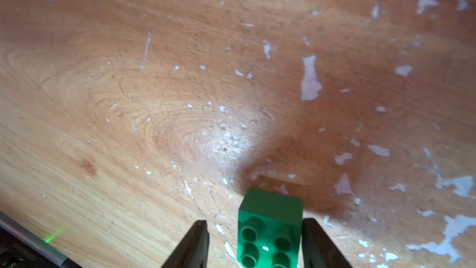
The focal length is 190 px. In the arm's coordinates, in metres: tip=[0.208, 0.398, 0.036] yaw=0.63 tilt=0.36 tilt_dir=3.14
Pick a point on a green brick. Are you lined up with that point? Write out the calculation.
Green brick: at (269, 213)
Spot straight below the gripper: (256, 230)
Error right in the image ≈ 0.005 m
Error up in the image ≈ 0.007 m
Image right, in the arm's axes = (cos(yaw), sin(yaw)) = (cos(0.63), sin(0.63)) = (0.808, 0.589)
Image up, in the arm's axes = (-sin(yaw), cos(yaw)) = (-0.589, 0.808)
Move = error right × image right + error up × image up = 0.005 × (0.808, 0.589) + 0.007 × (-0.589, 0.808) = (0.000, 0.009) m
Goal = tip + move = (0.208, 0.398) + (0.000, 0.009) = (0.208, 0.407) m
Length of the move = √(0.000² + 0.009²) = 0.009 m
Lined up (within 0.02 m)? 0.009 < 0.02, so yes
